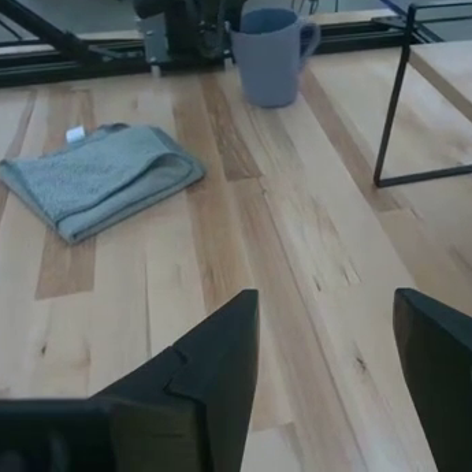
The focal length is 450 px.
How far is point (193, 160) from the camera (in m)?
0.472
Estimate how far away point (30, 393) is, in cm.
30.3
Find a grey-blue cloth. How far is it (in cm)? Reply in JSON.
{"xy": [89, 184], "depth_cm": 44.6}
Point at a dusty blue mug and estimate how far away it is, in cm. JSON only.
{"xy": [275, 41], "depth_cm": 53.0}
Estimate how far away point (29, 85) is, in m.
0.630
